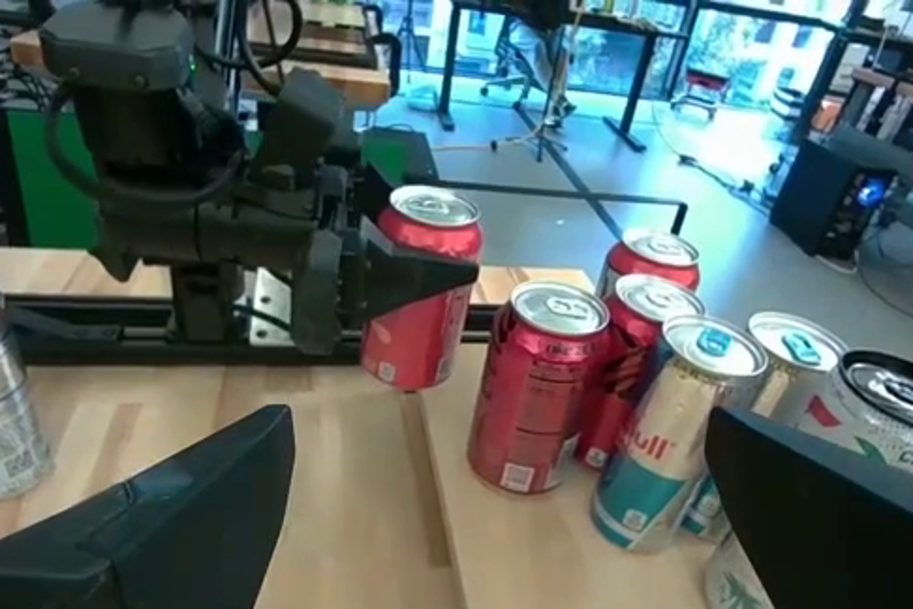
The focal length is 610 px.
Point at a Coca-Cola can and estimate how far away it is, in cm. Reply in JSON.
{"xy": [551, 322], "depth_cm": 31.5}
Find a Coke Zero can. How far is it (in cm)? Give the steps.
Pixel: (647, 299)
Edges: (581, 418), (669, 283)
Size in the image = √((669 − 581)² + (418 − 283)²) = 161 px
Real size ≈ 9.6 cm
Depth = focal length × real size ÷ size in the image = 610 × 9.6 ÷ 161 = 36.4 cm
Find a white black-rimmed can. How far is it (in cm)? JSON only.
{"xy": [889, 410], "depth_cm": 23.6}
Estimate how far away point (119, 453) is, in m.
0.414
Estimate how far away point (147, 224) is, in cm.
32.5
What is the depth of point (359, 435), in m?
0.462
